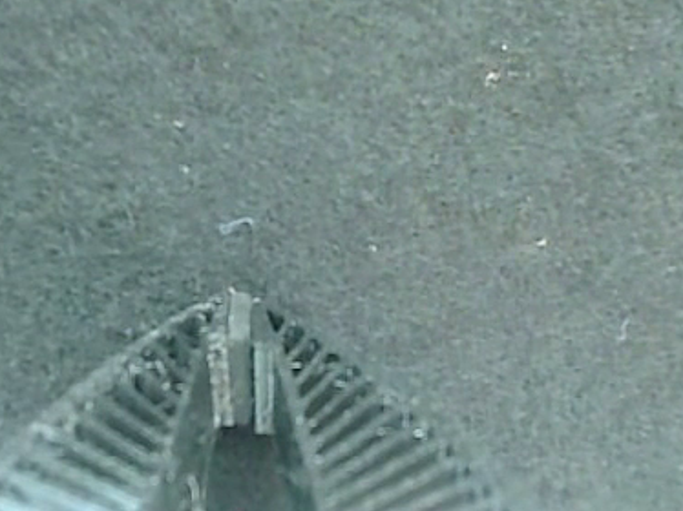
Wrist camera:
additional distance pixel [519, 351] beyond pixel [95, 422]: 4 centimetres
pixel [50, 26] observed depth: 12 centimetres
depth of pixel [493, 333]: 13 centimetres
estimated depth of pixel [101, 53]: 12 centimetres
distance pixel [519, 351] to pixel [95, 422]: 7 centimetres
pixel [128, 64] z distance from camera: 12 centimetres
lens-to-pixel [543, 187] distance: 13 centimetres
